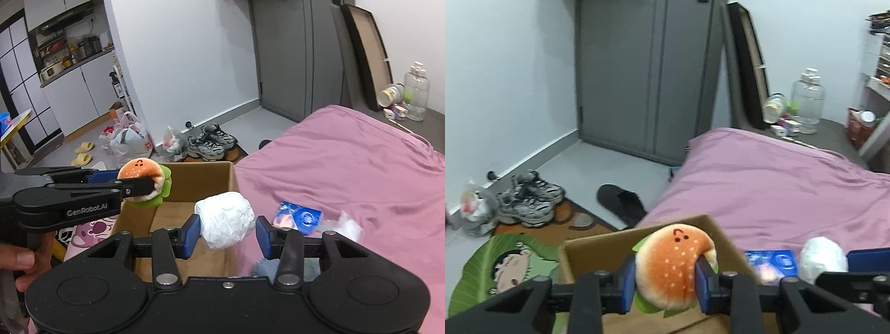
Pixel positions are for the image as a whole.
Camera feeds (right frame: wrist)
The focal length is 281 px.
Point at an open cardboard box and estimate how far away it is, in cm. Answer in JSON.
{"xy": [591, 247], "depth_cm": 24.6}
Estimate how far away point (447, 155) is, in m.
0.842
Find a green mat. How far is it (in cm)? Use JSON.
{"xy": [493, 271], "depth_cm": 81.7}
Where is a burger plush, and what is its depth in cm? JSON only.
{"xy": [673, 269], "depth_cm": 13.9}
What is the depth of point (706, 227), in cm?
29.3
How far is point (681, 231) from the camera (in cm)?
15.5
